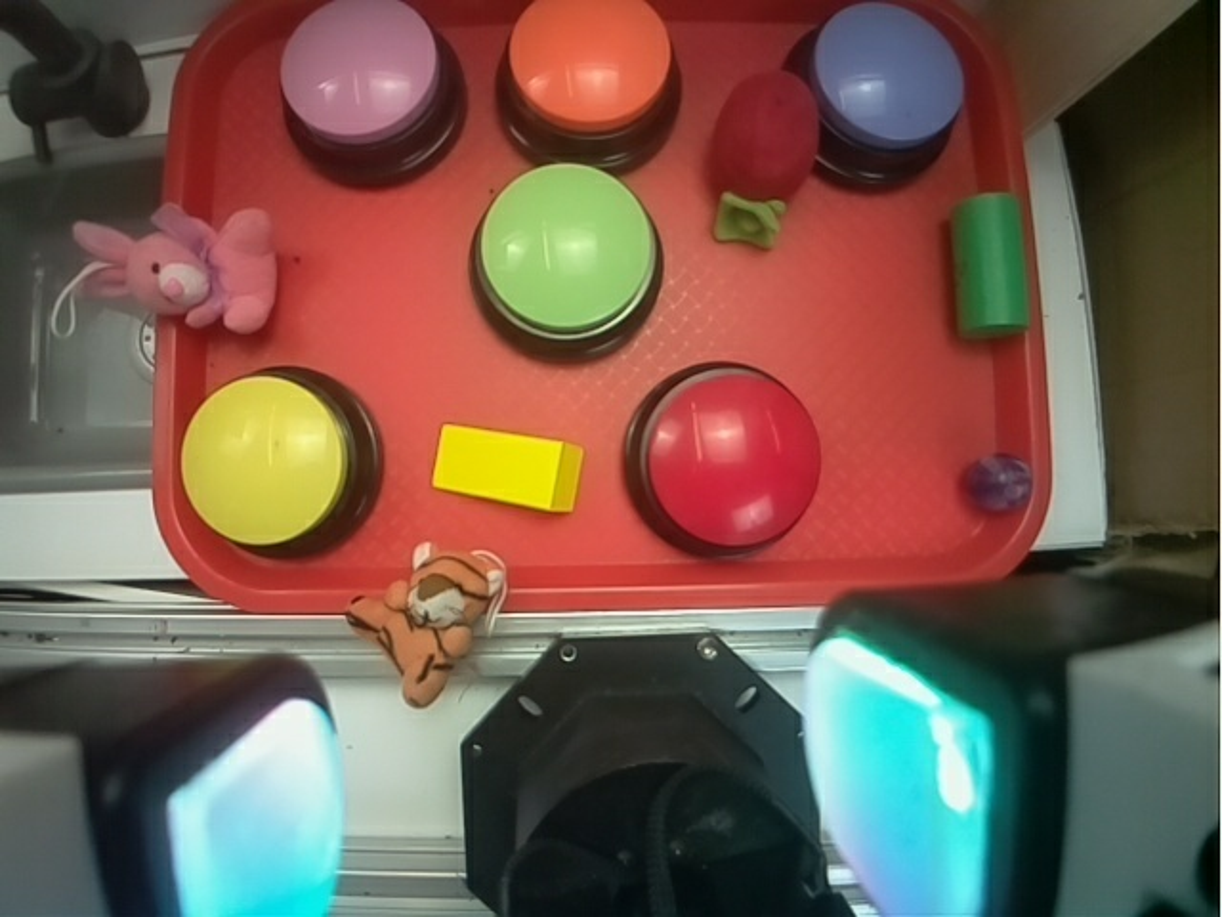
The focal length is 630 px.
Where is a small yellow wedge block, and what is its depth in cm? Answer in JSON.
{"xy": [506, 467], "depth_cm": 27.0}
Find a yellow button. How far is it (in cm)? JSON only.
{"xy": [270, 459], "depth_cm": 25.0}
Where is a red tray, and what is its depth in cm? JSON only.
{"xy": [860, 383], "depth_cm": 28.9}
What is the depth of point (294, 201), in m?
0.291
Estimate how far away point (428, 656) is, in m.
0.241
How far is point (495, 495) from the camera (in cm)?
27.0
